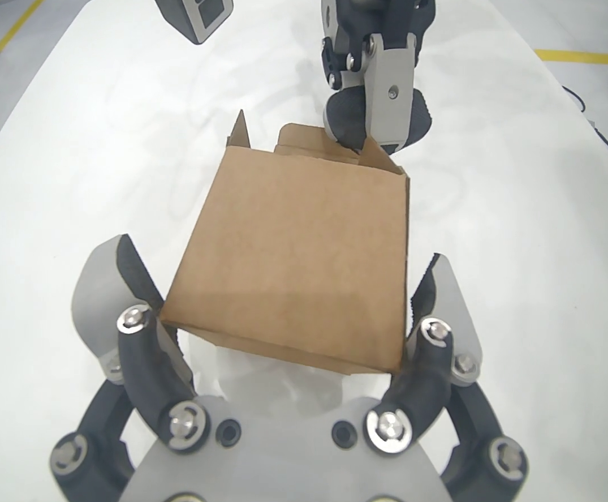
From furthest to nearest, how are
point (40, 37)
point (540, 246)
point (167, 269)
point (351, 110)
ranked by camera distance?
point (40, 37) > point (540, 246) > point (167, 269) > point (351, 110)

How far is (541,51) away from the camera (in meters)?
1.300

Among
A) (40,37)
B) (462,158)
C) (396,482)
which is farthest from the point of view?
(40,37)

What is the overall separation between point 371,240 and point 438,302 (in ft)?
0.101

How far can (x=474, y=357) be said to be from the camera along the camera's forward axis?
0.272 feet

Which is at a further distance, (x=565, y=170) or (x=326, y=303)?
(x=565, y=170)

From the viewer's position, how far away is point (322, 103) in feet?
0.828

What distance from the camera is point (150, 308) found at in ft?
0.261

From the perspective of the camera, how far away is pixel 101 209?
0.644ft

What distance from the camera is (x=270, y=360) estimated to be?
6.24 inches

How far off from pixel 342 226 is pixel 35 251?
22.5cm

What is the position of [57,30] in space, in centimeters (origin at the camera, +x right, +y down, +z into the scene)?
(-154.4, -138.2, 143.0)

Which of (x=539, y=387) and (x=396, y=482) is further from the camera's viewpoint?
(x=539, y=387)

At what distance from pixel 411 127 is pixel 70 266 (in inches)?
9.35

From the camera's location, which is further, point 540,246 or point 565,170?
point 565,170

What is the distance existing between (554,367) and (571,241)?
10.0cm

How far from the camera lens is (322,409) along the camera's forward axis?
0.489 ft

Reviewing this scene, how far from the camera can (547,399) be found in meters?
0.156

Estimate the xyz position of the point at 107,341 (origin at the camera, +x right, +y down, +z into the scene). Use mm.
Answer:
(-57, 27, 75)

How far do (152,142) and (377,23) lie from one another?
198 mm

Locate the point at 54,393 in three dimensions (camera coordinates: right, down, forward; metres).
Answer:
(-0.146, 0.084, 0.143)

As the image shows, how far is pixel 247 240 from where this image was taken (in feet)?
0.320

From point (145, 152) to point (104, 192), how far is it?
48mm
